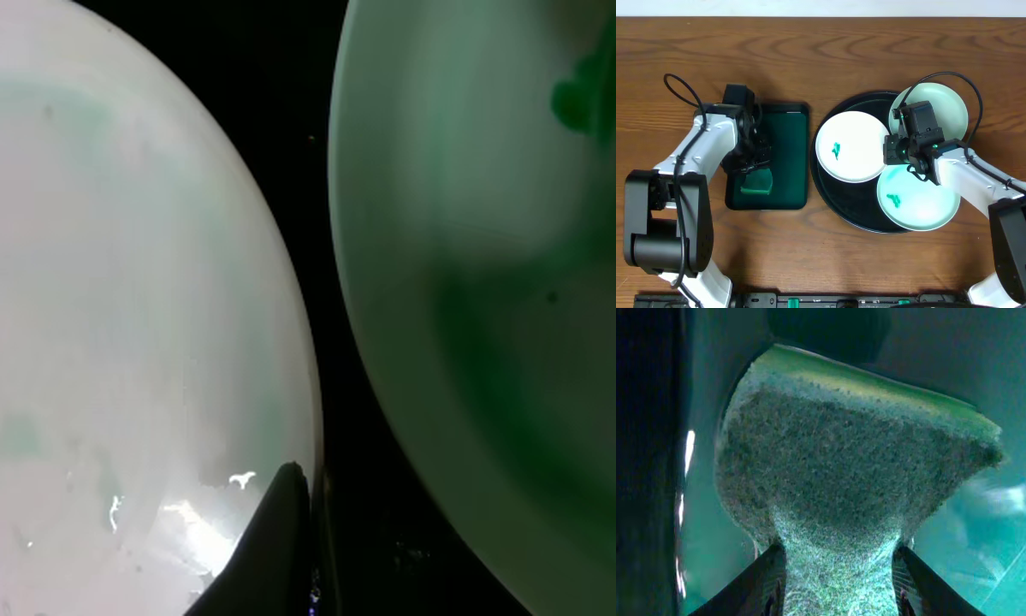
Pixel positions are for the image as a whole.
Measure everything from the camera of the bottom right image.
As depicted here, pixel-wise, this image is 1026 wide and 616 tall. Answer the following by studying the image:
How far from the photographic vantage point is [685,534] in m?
0.107

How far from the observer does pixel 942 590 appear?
0.203 ft

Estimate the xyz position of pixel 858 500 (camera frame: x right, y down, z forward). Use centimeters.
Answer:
(1.0, 1.0, 7.4)

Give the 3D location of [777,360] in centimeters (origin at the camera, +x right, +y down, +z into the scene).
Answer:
(-1.0, -2.4, 6.6)

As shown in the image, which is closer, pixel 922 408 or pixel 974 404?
pixel 922 408

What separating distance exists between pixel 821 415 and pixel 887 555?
0.162 feet

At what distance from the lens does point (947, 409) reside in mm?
70

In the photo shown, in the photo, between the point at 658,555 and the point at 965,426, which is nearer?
the point at 965,426

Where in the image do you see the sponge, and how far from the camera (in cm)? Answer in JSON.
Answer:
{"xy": [846, 471], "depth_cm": 6.9}

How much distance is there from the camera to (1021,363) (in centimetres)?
8.0

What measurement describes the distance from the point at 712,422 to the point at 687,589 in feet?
0.256

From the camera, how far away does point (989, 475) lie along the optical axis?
3.83 inches

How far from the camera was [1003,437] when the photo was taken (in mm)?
90

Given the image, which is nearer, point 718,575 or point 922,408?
point 922,408

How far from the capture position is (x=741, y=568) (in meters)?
0.117

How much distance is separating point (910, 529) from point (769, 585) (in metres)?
0.042

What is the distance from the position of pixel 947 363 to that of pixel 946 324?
11 millimetres

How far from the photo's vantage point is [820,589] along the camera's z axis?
3.63 inches
